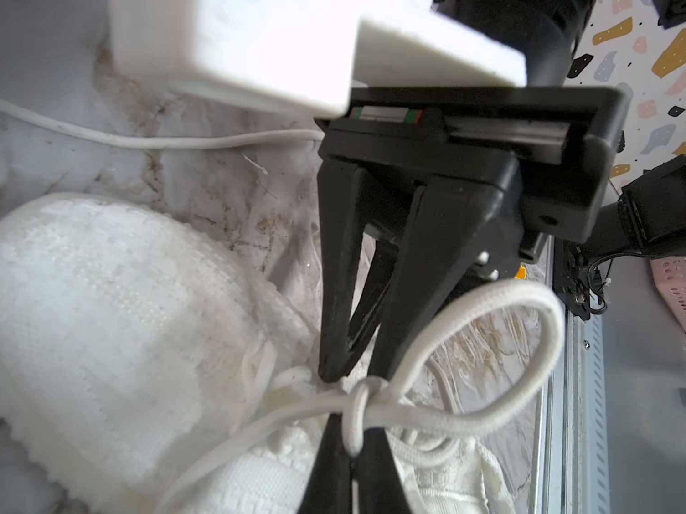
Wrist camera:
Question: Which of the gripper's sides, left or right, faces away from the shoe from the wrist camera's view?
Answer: right

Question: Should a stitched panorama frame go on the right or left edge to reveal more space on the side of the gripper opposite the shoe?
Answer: right

